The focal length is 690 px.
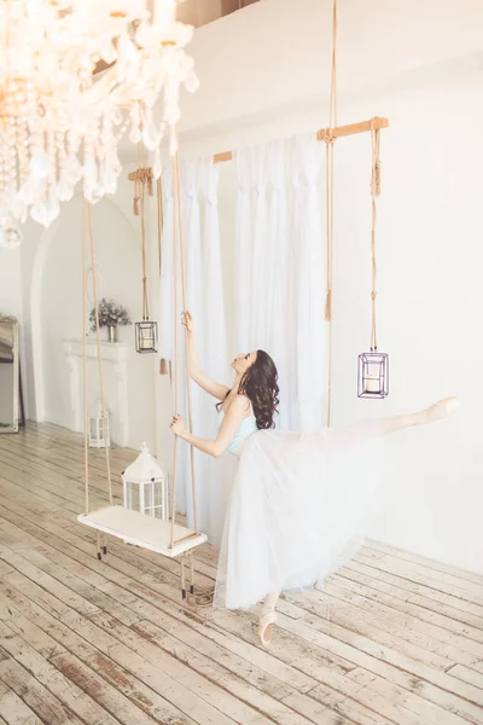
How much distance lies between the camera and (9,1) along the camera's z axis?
234 centimetres

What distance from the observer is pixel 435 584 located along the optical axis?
398 cm

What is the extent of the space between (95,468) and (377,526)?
2997 mm

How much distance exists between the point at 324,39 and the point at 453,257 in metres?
1.49

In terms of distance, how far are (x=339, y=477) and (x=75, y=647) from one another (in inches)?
59.6

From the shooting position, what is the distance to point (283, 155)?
3.98m

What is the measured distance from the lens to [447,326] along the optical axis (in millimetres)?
4109

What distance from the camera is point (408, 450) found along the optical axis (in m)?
4.37

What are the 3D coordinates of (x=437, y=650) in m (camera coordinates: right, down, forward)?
(0.92, 1.35, 3.25)

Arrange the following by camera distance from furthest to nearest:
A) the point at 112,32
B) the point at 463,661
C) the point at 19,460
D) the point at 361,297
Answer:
1. the point at 19,460
2. the point at 361,297
3. the point at 463,661
4. the point at 112,32

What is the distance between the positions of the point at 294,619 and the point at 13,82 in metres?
2.81

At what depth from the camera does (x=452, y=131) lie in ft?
13.0

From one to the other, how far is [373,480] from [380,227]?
1718mm

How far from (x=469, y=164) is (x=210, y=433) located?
2309mm

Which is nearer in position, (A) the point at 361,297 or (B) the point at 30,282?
(A) the point at 361,297

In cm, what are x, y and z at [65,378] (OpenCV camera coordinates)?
(-214, 20, 848)

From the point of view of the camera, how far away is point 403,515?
446cm

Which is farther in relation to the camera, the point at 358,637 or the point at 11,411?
the point at 11,411

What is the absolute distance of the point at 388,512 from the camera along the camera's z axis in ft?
14.9

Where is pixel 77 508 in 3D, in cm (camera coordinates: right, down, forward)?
(-128, 114, 543)

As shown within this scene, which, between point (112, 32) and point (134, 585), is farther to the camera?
point (134, 585)

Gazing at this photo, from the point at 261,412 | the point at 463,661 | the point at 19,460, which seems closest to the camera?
the point at 463,661

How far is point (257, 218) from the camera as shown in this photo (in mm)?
4133
